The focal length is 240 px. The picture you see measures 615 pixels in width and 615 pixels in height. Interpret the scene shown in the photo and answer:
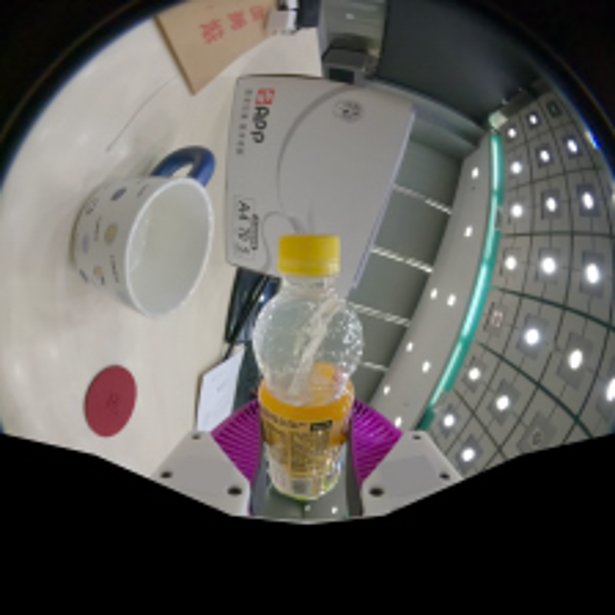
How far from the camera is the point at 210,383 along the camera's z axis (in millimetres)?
445

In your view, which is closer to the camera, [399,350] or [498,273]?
[498,273]

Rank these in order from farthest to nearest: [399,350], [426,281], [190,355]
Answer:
1. [399,350]
2. [426,281]
3. [190,355]

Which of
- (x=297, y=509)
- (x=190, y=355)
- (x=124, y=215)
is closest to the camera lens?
(x=124, y=215)

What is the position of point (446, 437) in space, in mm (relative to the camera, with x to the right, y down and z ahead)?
(1833, 1739, 2417)

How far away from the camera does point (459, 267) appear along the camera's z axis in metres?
3.507

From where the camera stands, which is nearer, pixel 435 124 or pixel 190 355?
pixel 190 355

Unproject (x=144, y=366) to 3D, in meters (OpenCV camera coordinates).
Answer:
(-0.198, 0.072, 0.233)

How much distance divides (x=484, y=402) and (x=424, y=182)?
435.0cm

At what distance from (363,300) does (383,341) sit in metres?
1.175

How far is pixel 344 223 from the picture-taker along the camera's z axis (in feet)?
0.993

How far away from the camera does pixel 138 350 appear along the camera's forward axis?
0.716 feet

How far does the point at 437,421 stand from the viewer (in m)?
2.833

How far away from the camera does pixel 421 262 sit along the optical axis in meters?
4.833

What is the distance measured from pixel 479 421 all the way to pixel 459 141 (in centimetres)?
459.8

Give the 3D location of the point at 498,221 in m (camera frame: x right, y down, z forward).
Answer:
(2.836, -1.277, 2.517)

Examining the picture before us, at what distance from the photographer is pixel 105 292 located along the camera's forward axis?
0.153m

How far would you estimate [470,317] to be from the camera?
291.0cm

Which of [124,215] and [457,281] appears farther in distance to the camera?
[457,281]

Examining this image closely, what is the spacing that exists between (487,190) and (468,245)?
107.2 cm

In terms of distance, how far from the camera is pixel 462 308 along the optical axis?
3.127 meters

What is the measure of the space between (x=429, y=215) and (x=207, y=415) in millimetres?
5380

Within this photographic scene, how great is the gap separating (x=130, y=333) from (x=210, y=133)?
24.6 centimetres
